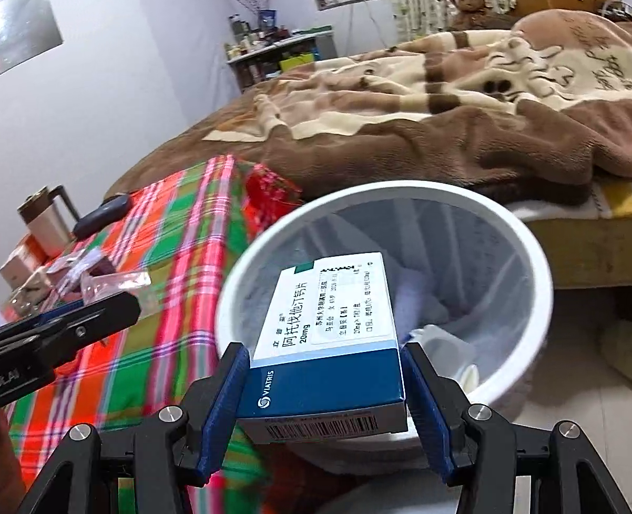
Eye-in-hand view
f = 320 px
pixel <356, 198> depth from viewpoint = 31 centimeters
